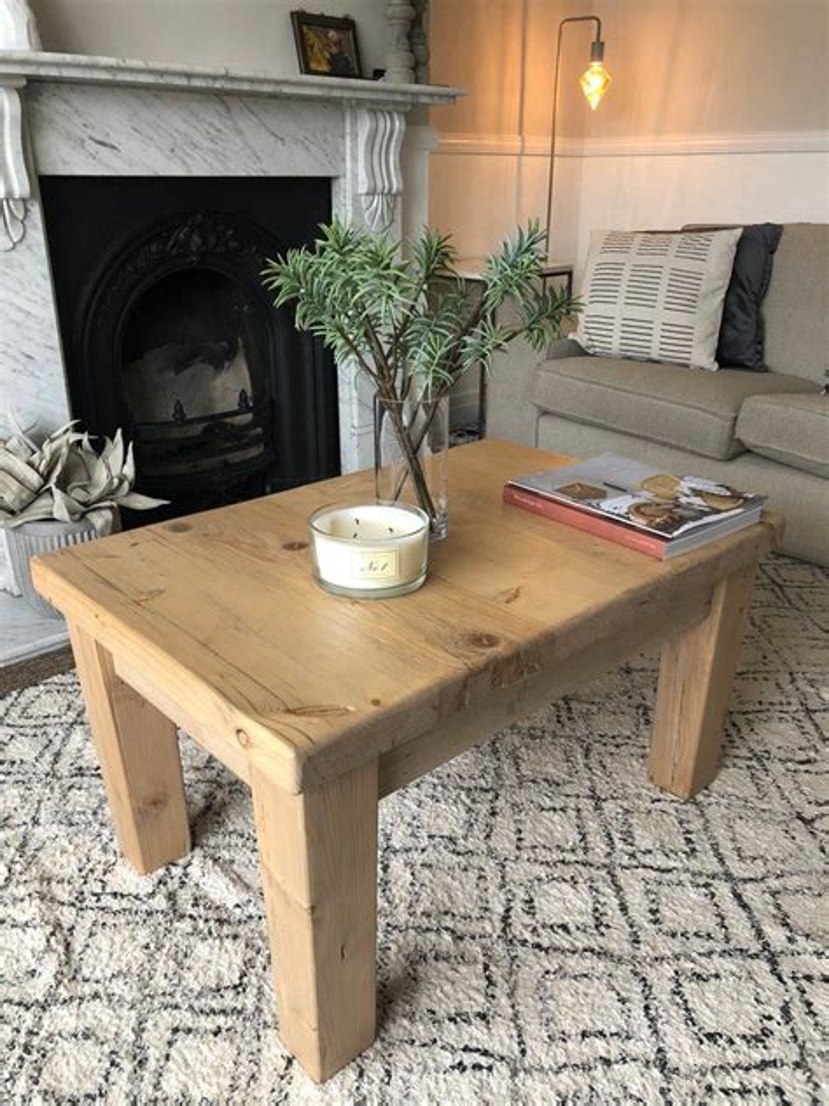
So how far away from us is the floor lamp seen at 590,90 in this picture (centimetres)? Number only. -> 399.0
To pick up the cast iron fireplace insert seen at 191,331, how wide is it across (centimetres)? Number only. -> 84.9
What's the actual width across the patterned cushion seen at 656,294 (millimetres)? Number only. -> 400
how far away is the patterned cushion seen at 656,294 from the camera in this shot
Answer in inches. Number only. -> 133.5
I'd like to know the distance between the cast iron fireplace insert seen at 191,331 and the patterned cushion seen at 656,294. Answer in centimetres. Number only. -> 117.6
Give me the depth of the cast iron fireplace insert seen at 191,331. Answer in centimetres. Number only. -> 341.5
